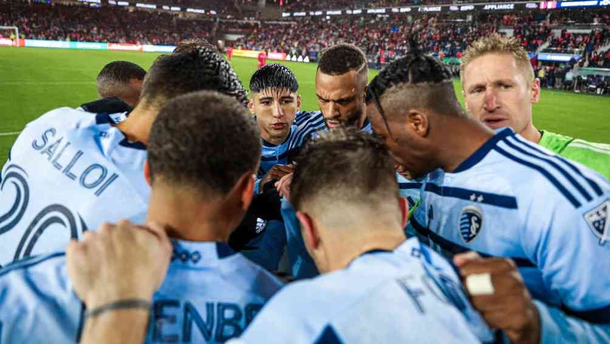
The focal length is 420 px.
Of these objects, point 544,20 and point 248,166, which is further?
point 544,20

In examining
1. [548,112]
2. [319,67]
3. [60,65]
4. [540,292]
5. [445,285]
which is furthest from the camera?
[60,65]

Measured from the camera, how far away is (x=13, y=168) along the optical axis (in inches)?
81.0

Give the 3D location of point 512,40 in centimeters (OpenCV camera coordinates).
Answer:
(164, -104, 334)

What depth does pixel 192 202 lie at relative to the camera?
1.46m

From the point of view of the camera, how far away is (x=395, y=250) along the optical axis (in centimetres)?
134

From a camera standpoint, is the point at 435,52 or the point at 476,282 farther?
the point at 435,52

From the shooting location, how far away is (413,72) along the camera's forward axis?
2.25 metres

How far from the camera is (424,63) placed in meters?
2.28

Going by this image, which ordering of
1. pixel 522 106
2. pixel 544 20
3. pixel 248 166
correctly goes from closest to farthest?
pixel 248 166 → pixel 522 106 → pixel 544 20

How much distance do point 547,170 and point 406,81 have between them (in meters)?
0.81

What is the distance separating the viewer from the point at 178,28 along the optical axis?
5844 centimetres

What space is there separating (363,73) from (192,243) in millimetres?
2995

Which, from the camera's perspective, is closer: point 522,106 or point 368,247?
point 368,247

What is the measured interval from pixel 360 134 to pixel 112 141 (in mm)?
1239

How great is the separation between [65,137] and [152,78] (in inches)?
20.7

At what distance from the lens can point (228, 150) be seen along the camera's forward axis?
1469mm

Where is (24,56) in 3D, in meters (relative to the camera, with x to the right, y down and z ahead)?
(-15.94, -6.53, 23.94)

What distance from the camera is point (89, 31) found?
47219 millimetres

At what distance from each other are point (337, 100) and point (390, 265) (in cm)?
282

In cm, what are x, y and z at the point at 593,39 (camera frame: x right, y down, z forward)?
(1946, -888, 2838)

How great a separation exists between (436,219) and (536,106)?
16590 millimetres

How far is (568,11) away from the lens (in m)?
33.7
